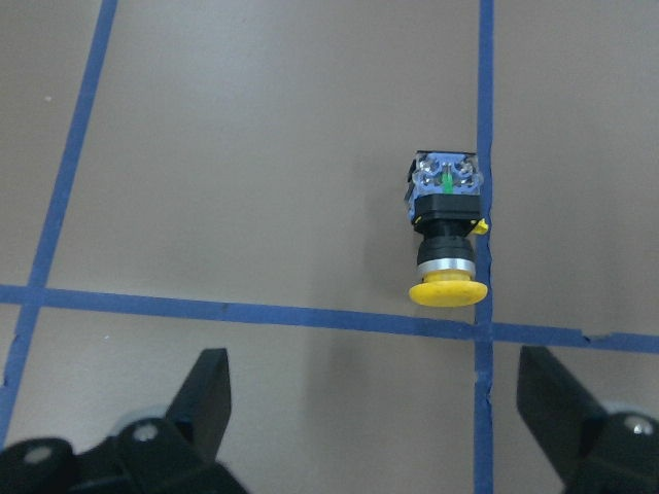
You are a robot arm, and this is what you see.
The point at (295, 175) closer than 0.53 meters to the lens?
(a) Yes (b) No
a
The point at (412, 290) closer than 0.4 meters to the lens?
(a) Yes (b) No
a
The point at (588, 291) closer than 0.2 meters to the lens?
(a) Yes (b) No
b
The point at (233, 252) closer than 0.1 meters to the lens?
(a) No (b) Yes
a
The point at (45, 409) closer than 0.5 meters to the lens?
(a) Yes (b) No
a
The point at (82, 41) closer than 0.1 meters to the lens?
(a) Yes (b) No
b
